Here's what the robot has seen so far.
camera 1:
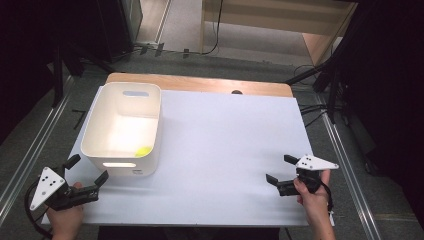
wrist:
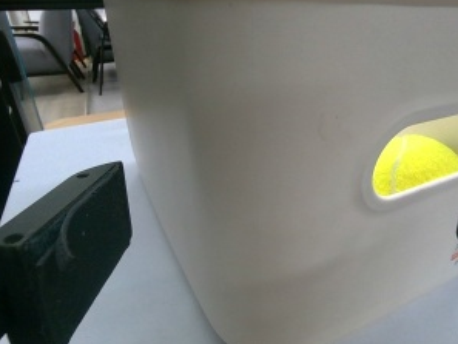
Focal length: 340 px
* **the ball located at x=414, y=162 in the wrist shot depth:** 7.4 in
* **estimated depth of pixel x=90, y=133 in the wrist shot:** 16.9 in
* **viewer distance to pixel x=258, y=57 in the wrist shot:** 3.3 in
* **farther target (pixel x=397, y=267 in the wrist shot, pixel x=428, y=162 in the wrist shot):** pixel x=428, y=162 in the wrist shot
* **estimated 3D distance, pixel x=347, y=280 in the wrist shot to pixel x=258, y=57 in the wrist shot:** 4.2 in
